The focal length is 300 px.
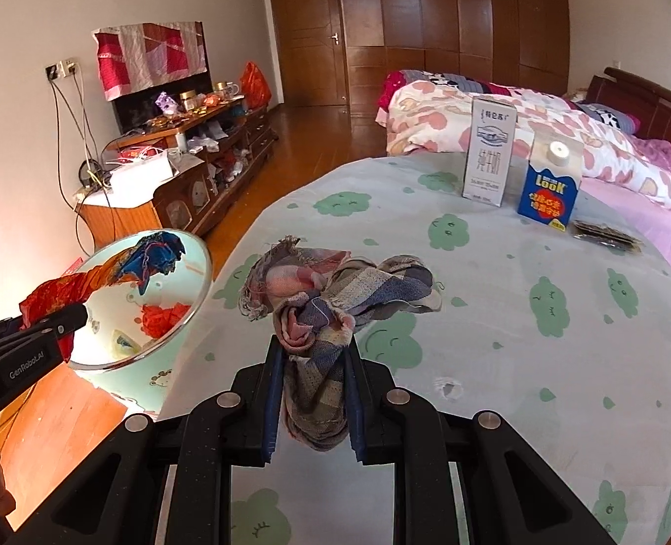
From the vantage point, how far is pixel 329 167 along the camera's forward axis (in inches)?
77.59

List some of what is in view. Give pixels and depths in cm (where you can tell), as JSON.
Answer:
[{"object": "dark wood wardrobe", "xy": [460, 11]}, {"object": "limp rag", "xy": [312, 317], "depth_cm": 10.7}, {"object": "bed", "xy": [485, 288], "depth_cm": 24.4}]

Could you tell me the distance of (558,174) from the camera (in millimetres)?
274

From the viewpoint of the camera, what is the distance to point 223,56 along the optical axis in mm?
2083

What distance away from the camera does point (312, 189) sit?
0.370 metres

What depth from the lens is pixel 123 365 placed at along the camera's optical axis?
0.201m

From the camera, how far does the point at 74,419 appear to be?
2.144 feet

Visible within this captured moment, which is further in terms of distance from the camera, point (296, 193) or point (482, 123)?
point (296, 193)

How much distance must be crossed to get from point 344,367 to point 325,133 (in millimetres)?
2825

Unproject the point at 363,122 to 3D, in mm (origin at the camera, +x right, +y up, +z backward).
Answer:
(323, 1580, -2945)

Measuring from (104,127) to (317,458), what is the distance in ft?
5.316

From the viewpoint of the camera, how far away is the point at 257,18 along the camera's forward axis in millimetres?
2580

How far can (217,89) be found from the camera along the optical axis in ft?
4.636

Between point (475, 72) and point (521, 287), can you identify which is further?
point (475, 72)

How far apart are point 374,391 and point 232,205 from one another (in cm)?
169.5

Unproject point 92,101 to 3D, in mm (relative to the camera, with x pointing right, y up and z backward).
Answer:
(-1107, 798, -908)

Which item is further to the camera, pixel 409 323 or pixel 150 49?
pixel 150 49

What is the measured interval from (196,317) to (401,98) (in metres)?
1.288
